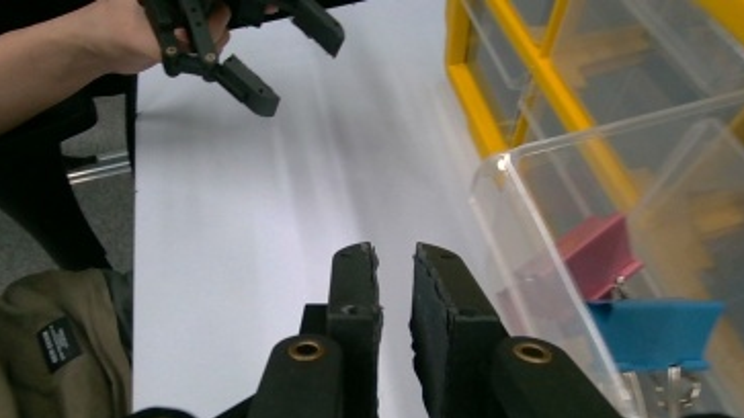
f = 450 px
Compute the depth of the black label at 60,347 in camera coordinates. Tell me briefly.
From where the picture was taken, the black label at 60,347 is about 39.3 cm away.
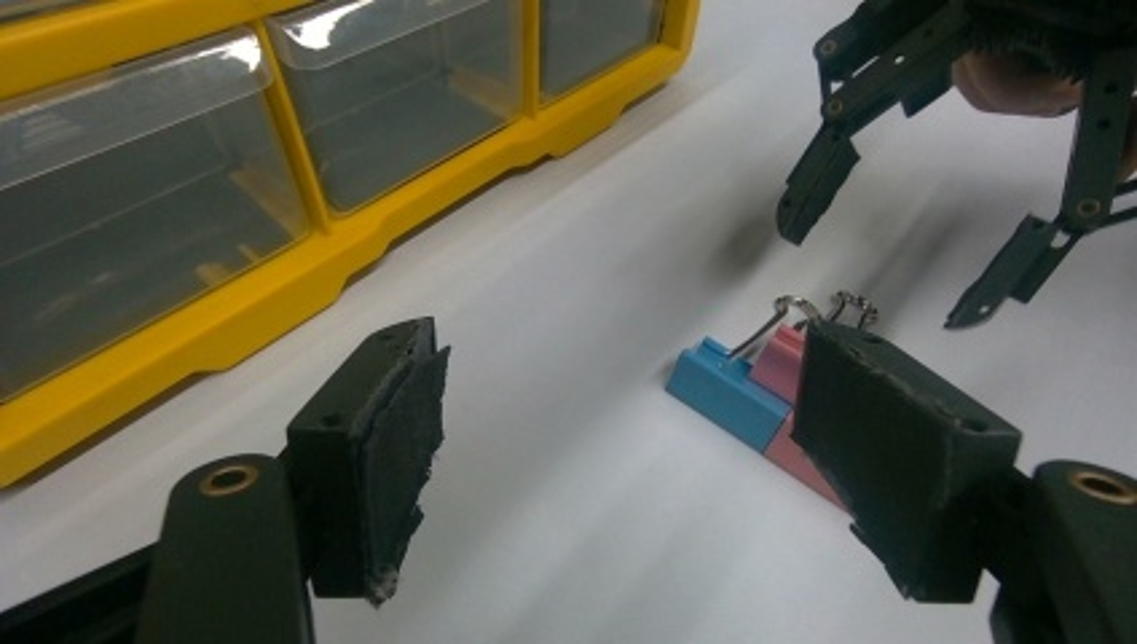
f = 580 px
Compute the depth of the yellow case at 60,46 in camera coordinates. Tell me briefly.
From where the picture was taken, the yellow case at 60,46 is about 13.6 cm away.
